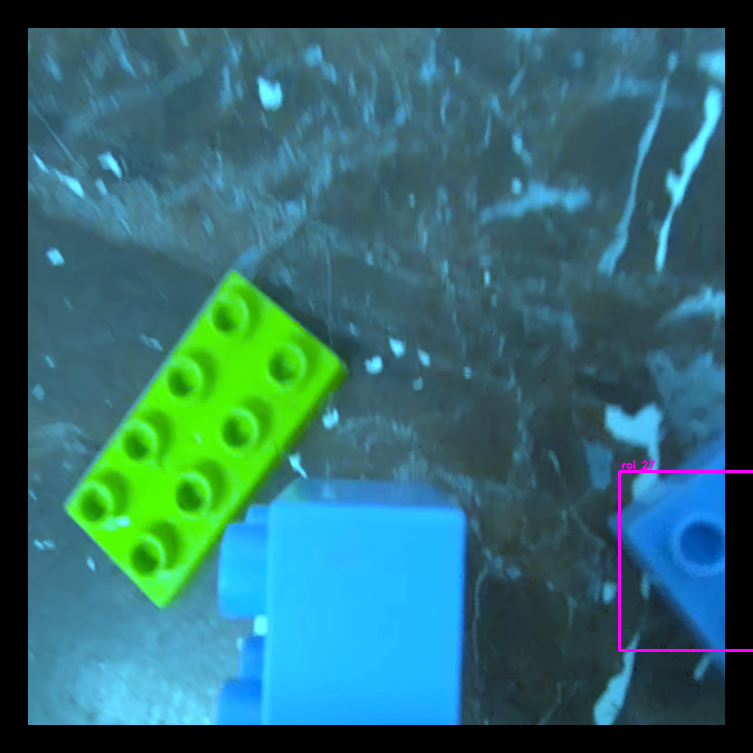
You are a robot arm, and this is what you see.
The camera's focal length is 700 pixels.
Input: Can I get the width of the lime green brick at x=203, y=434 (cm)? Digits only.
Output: 3.3
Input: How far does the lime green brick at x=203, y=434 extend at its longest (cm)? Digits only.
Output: 6.3
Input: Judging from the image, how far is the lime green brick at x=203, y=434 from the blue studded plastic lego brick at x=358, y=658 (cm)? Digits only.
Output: 9.0
